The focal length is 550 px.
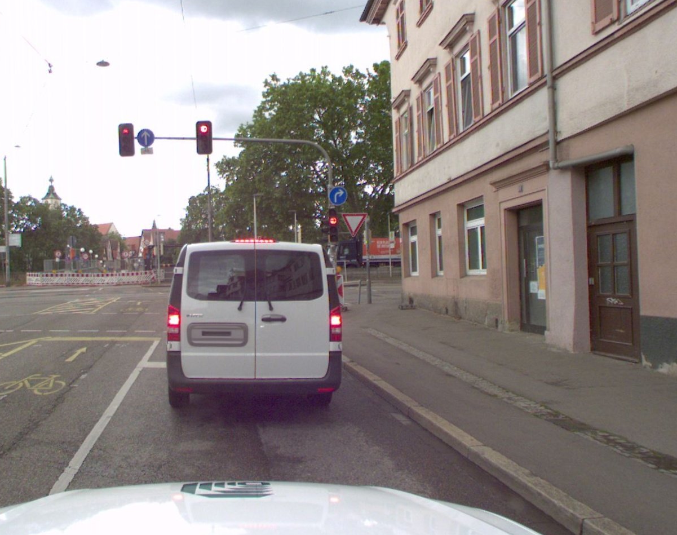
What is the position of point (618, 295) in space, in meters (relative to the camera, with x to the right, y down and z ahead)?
(4.07, 0.43, 9.51)

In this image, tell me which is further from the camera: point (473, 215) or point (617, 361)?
point (473, 215)

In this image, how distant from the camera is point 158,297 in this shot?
24.5 metres

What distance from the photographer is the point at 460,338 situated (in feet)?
38.1

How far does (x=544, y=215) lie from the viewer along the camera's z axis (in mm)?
10889

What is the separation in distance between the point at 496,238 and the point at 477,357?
13.1ft

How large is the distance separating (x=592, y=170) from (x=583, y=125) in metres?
0.78

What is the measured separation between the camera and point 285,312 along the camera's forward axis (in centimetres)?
552

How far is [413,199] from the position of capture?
59.1 feet

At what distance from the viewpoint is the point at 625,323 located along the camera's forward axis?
31.1 feet

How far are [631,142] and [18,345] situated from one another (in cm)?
1095

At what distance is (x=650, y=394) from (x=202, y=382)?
199 inches

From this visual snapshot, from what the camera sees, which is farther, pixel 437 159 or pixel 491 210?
pixel 437 159

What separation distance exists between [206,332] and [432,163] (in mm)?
12365

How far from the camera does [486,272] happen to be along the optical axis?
13.8 metres

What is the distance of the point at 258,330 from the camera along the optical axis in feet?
18.0

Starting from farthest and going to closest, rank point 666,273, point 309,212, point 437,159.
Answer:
point 309,212
point 437,159
point 666,273

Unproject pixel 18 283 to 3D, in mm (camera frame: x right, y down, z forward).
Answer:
(-28171, 1373, 43164)

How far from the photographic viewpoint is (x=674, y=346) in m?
8.21

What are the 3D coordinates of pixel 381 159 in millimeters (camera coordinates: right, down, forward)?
(2781, -8249, 44527)

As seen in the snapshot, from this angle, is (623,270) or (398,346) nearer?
(623,270)

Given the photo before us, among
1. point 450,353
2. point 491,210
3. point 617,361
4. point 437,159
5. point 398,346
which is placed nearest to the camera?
point 617,361

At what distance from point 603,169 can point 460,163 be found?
16.5 ft
